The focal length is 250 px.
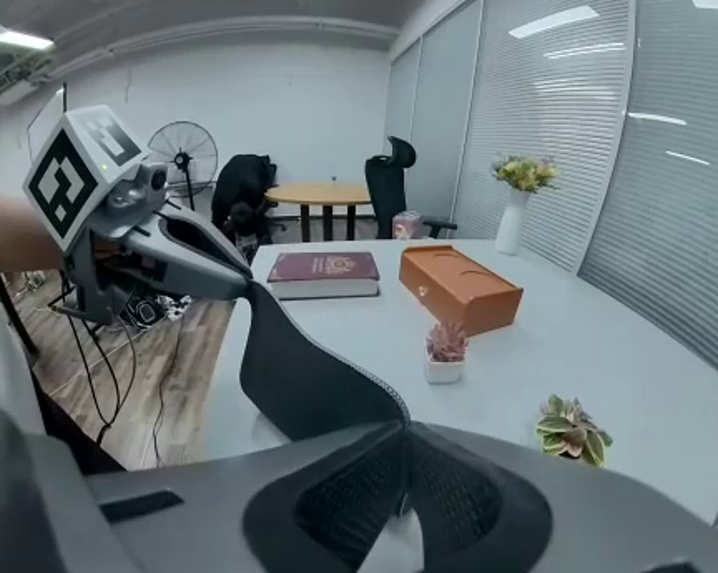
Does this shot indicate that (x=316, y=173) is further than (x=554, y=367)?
Yes

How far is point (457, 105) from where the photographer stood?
152.6 centimetres

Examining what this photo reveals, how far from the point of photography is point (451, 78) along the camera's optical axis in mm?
1553

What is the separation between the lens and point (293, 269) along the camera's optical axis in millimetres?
526

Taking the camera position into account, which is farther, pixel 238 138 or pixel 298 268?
pixel 238 138

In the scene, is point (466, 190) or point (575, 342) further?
point (466, 190)

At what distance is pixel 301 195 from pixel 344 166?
2.01 meters

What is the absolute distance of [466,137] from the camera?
4.841ft

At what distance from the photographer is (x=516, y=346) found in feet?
1.22

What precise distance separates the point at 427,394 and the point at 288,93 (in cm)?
397.7

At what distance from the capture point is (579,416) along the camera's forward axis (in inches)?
6.92

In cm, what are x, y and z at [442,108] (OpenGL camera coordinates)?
(61.8, 146.2, -172.9)

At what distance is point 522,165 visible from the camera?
64.7cm

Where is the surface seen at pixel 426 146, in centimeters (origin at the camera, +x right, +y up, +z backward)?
(56.7, 128.2, -206.9)

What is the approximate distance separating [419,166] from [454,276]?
2.14 m

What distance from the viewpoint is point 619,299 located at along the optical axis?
0.62 m

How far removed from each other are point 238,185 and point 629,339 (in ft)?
6.83
